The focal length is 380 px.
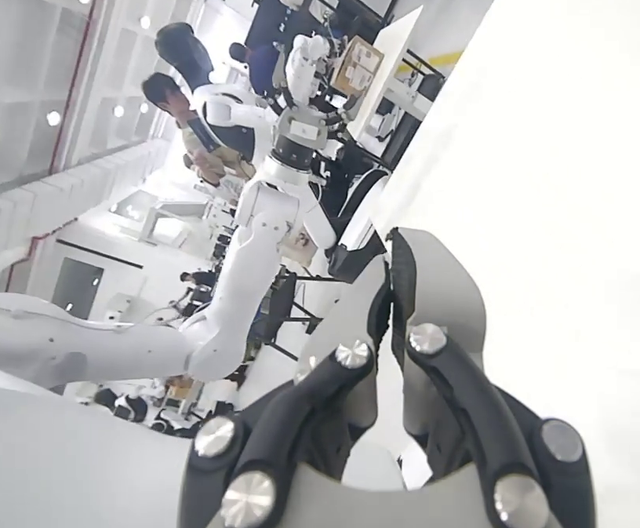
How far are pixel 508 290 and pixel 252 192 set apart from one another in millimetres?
414

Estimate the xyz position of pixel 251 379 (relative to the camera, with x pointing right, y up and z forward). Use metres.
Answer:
(-0.755, -1.426, 4.688)

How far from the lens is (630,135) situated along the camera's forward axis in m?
0.233

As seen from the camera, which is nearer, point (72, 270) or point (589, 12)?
point (589, 12)

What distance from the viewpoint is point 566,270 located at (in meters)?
0.249

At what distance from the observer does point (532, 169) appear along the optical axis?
0.328 meters

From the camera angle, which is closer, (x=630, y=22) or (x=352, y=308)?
(x=352, y=308)

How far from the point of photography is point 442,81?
2.310m

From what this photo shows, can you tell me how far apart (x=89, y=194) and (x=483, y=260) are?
6512 mm

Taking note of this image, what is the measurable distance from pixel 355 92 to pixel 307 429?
188.6 cm

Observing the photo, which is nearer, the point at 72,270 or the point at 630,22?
the point at 630,22

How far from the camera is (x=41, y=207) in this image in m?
5.402

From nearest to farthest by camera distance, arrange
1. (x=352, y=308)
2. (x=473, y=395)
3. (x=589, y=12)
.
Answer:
1. (x=473, y=395)
2. (x=352, y=308)
3. (x=589, y=12)

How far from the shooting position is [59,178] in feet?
18.035

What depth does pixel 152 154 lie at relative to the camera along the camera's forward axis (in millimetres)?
6008

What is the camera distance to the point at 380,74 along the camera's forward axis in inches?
63.25

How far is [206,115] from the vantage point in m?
1.696

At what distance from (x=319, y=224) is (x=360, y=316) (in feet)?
6.481

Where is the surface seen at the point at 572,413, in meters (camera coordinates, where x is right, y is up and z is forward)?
(0.171, -0.101, 0.206)

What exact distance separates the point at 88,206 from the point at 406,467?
651.5 cm

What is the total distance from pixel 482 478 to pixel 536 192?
1.099 feet

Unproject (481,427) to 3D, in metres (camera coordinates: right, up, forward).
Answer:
(0.032, -0.032, 0.063)

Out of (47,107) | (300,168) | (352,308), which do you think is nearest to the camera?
(352,308)
